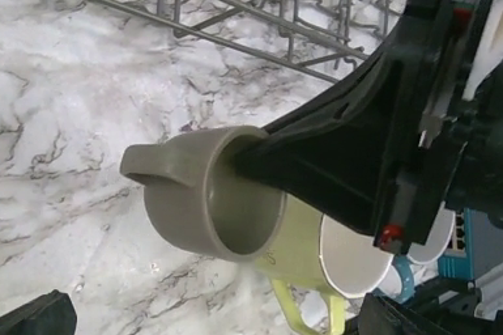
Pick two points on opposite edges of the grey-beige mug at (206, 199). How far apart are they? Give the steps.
Actual size ≈ 6.2 cm
Edges: (190, 131), (221, 258)
Apparent size = sqrt((221 - 190)^2 + (258 - 131)^2) = 131 px
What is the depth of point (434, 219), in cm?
20.6
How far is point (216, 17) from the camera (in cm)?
39.7
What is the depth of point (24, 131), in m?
0.318
